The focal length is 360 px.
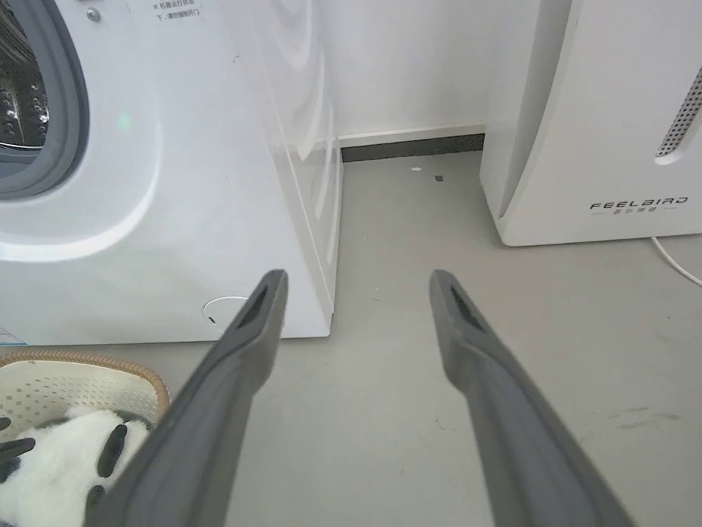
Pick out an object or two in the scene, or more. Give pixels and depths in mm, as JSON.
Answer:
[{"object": "white slanted appliance marked FEELBIRD", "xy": [616, 110], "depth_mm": 430}]

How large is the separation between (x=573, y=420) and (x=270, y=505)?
0.395 meters

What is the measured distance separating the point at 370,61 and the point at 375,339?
1.853 feet

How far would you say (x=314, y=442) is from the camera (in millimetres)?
479

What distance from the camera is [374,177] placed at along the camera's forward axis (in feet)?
2.856

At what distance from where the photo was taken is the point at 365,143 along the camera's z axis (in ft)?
2.905

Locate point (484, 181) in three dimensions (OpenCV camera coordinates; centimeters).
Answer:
(26.7, -16.4, 71.7)

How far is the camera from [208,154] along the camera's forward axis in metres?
0.315

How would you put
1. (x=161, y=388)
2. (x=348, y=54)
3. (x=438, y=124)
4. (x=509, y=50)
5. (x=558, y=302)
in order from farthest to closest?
(x=438, y=124), (x=348, y=54), (x=558, y=302), (x=509, y=50), (x=161, y=388)

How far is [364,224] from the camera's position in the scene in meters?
0.762

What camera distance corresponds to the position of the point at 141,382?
1.351 ft

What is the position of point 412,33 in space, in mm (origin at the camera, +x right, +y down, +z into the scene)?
(121, -450, 694)

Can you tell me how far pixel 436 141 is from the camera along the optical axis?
86.7cm

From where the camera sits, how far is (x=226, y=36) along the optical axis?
24.5cm

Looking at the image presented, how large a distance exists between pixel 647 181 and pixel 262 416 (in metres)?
0.652

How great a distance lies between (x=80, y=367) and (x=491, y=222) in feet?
2.305

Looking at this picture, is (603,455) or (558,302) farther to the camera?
(558,302)

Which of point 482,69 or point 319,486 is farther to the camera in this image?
point 482,69
